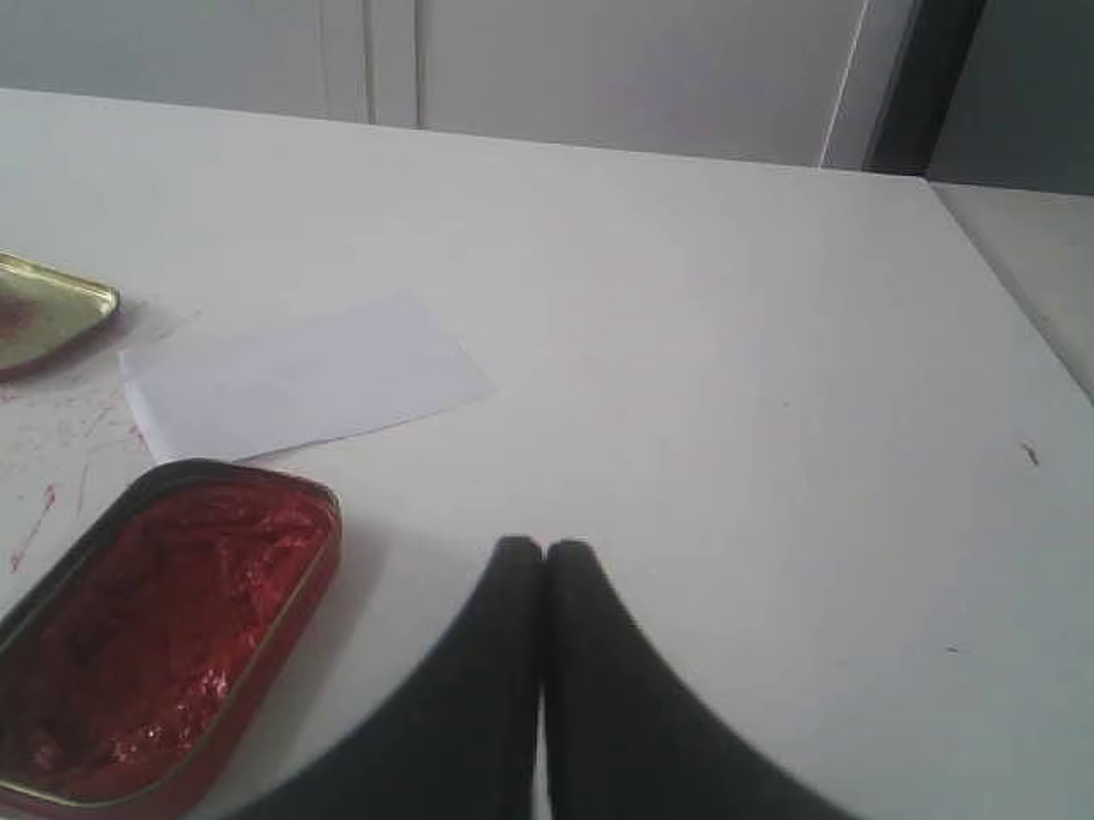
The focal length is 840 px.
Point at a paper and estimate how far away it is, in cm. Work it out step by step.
Location: (373, 366)
Edge pixels: (134, 413), (460, 350)
Size in pixels = √((460 − 134)² + (413 − 350)²) = 332 px
True size ≈ 15.6 cm
Depth = focal length × true size ÷ size in pixels = 840 × 15.6 ÷ 332 = 39.5 cm
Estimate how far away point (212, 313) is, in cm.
46.1
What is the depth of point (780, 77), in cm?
99.6
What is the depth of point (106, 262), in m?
0.499
